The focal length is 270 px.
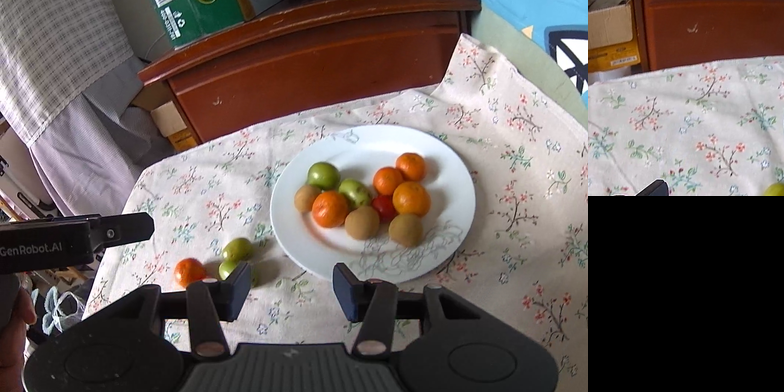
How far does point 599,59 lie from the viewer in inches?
20.56

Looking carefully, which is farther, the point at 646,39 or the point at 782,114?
the point at 646,39

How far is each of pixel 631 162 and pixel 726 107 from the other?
0.456 ft

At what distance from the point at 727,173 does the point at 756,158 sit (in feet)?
0.122

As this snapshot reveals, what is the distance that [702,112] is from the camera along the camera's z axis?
34.0 cm

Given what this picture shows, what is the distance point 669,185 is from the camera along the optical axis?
26.9 cm

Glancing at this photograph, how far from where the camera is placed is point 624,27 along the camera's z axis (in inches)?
18.69

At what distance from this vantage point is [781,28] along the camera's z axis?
373mm

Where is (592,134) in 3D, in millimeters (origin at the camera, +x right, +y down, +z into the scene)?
(-118, 43, 321)

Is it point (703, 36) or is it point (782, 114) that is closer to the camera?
point (782, 114)

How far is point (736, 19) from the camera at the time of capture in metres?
0.355

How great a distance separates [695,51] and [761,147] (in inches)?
6.64

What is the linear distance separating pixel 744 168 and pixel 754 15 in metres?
0.207

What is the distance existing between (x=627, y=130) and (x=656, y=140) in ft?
0.129

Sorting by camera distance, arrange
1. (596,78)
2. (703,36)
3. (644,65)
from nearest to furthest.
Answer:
(703,36)
(644,65)
(596,78)

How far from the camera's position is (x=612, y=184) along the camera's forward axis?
0.271m

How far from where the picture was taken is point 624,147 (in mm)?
307

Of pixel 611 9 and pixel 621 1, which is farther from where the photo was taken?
pixel 621 1

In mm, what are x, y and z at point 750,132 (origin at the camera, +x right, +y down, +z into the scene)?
(75, 41, 310)

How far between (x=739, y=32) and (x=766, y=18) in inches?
1.72

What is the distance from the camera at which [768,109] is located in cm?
34.2

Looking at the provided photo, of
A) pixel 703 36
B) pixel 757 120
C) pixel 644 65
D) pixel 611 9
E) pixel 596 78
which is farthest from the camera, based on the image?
pixel 596 78

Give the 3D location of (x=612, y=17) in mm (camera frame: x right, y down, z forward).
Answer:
(-135, -145, 460)
